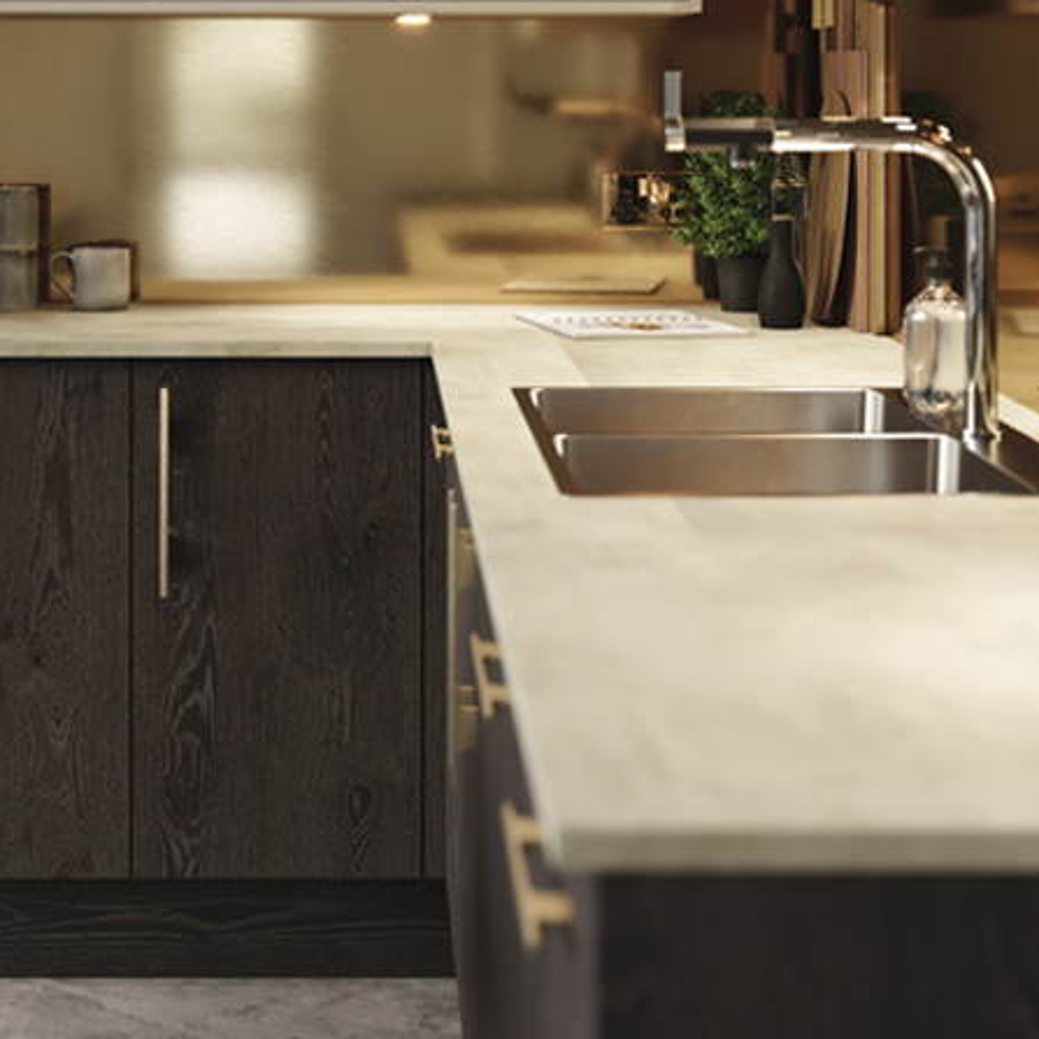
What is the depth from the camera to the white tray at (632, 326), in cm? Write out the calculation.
Opposite edges: (529, 323), (731, 325)
Physical span parallel to the image plane ≈ 31.6 cm
Apparent span = √((731 - 529)² + (325 - 323)²) = 202 px
Focal length ≈ 2130 px
Depth = focal length · physical span / apparent span = 2130 · 31.6 / 202 = 333.2 cm
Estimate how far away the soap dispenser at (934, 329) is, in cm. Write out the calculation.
Opposite edges: (937, 248), (933, 427)
Physical span parallel to the image plane ≈ 19.7 cm
Apparent span = √((937 - 933)² + (427 - 248)²) = 179 px
Depth = focal length · physical span / apparent span = 2130 · 19.7 / 179 = 234.4 cm
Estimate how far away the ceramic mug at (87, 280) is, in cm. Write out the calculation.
Opposite edges: (50, 276), (135, 276)
Physical span parallel to the image plane ≈ 14.0 cm
Apparent span = 135 - 50 = 85 px
Depth = focal length · physical span / apparent span = 2130 · 14.0 / 85 = 350.8 cm
